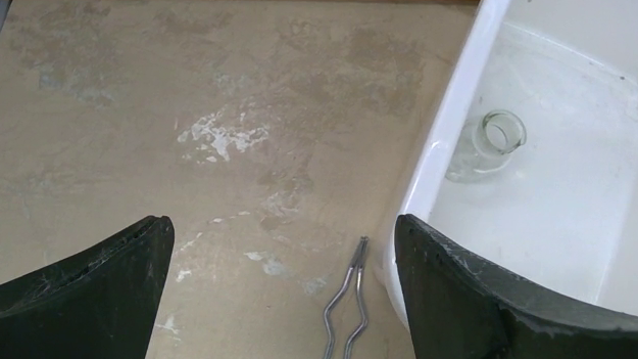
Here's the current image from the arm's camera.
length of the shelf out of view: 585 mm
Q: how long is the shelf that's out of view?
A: 585 mm
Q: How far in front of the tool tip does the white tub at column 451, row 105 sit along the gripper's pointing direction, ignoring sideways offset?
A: 75 mm
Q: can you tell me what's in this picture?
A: two dark gripper fingers hover over a worn brownish surface with metal tongs on it, next to a white tub holding a clear glass container.
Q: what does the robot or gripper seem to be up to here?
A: it's hard to be sure, but it may be about to pick up the metal tongs or handle the glassware.
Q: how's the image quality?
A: fairly clear, a bit soft, with even light
